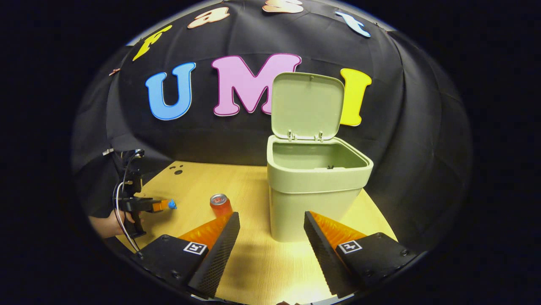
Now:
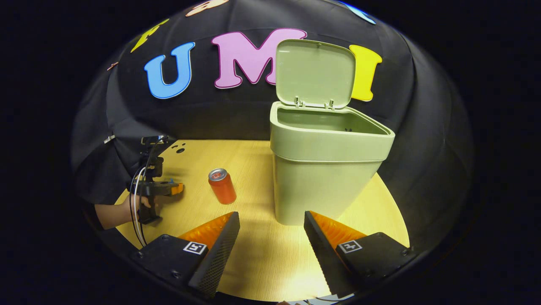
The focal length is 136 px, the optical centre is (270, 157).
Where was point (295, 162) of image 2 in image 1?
[288, 193]
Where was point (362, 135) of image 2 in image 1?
[344, 170]
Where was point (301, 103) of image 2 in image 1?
[293, 136]
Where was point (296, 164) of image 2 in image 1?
[289, 195]
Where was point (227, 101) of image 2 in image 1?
[224, 128]
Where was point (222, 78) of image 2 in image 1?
[220, 105]
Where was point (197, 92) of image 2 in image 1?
[197, 117]
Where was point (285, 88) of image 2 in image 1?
[280, 122]
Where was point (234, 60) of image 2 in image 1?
[232, 87]
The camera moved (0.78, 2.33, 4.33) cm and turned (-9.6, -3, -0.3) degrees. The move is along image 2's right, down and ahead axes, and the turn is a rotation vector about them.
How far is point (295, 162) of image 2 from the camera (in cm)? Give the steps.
Match in image 1: (288, 193)
Lens distortion: too large to triangulate
Estimated depth: about 16.9 cm
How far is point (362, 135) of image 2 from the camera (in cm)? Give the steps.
Match in image 1: (344, 170)
Lens distortion: too large to triangulate
Estimated depth: about 13.7 cm
